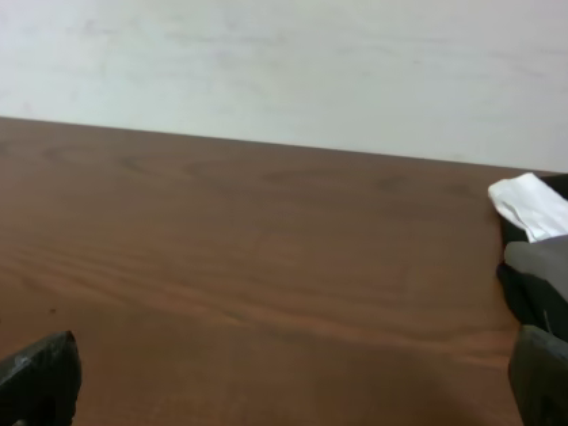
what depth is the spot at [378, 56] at It's 53.8 centimetres away.
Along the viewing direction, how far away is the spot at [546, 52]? The depth is 49.8 centimetres.
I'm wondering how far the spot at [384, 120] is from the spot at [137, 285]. Roughly 37.7 centimetres.
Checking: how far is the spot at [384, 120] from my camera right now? The spot at [384, 120] sits about 57.8 centimetres away.
